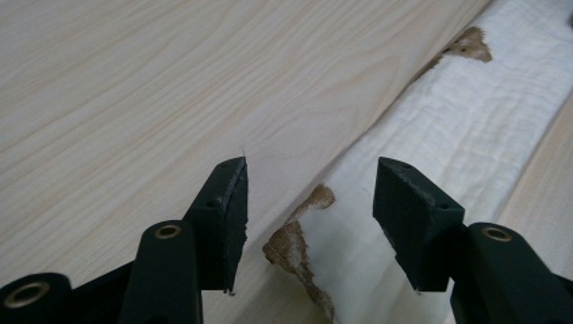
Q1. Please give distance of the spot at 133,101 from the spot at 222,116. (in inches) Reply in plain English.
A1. As the crow flies, the spot at 133,101 to the spot at 222,116 is 2.4 inches.

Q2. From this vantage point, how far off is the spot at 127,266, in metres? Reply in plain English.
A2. Relative to the camera, the spot at 127,266 sits at a depth of 0.066 metres.

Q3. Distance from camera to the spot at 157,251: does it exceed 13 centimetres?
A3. no

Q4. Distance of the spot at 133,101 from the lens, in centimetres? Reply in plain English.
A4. The depth of the spot at 133,101 is 18.8 centimetres.

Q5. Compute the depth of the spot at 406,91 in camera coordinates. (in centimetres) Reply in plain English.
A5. Seen from the camera, the spot at 406,91 lies at a depth of 19.0 centimetres.

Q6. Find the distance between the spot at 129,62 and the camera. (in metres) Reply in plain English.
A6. The spot at 129,62 appears at a camera distance of 0.205 metres.

